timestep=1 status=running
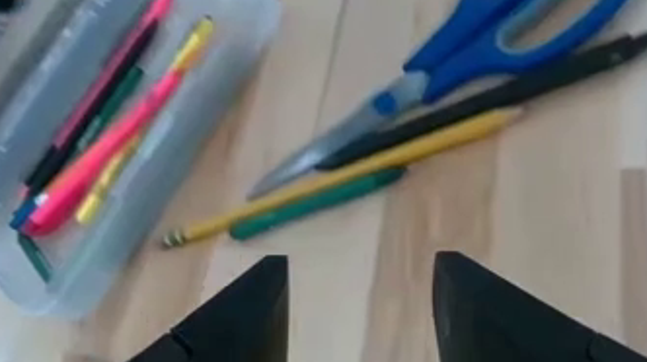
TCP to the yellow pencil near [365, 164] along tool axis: 163mm
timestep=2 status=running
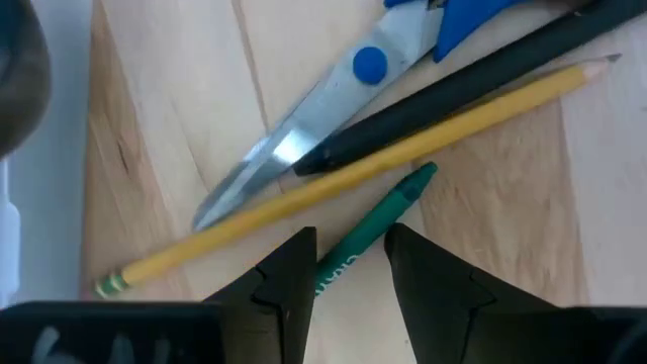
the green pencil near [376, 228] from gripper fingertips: 20mm
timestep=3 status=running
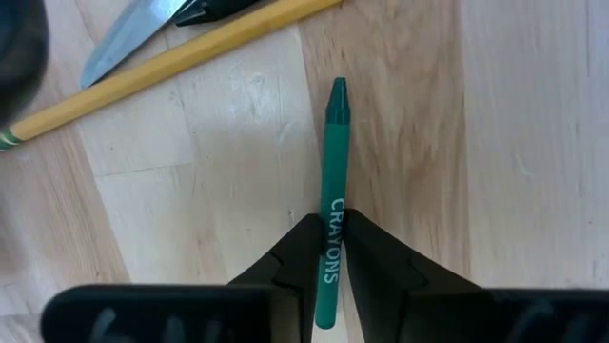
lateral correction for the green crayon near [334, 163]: Left 3mm
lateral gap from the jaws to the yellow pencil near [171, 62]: Left 45mm
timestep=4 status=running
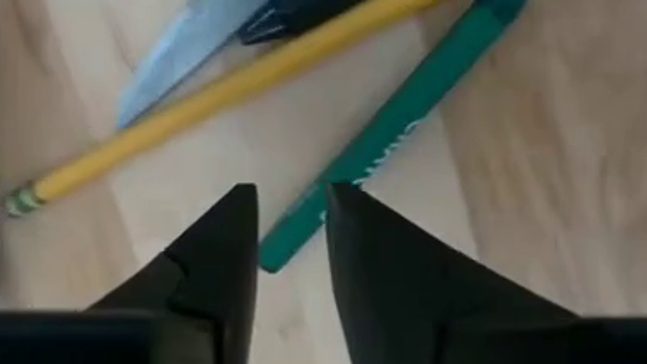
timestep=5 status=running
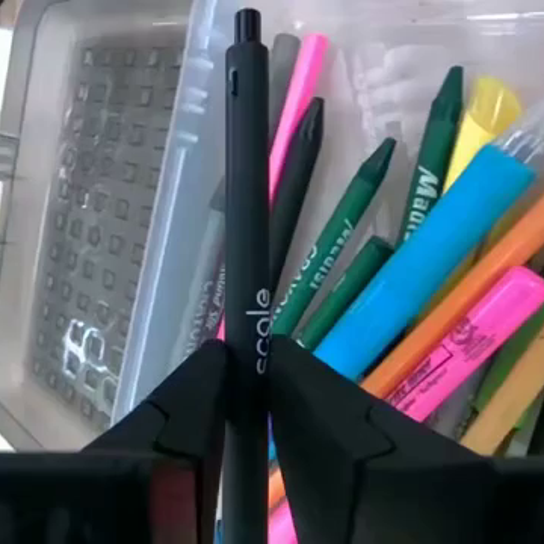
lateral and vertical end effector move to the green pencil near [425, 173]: Right 48mm; up 37mm
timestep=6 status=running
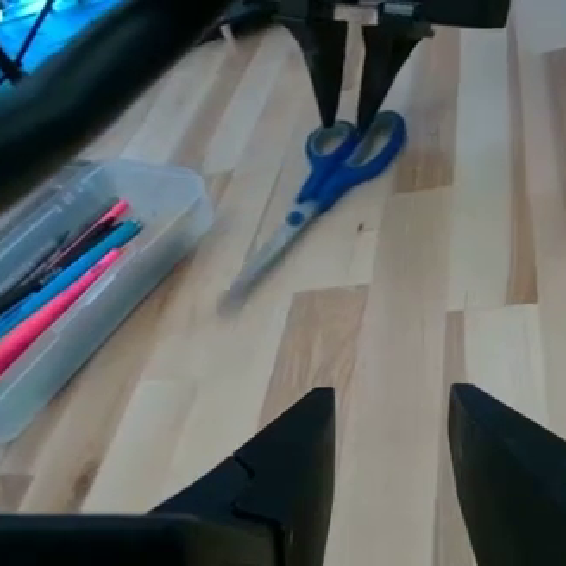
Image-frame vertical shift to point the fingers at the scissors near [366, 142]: Up
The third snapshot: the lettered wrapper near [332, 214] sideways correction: Left 3mm
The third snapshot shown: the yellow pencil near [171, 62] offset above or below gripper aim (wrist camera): Up 55mm
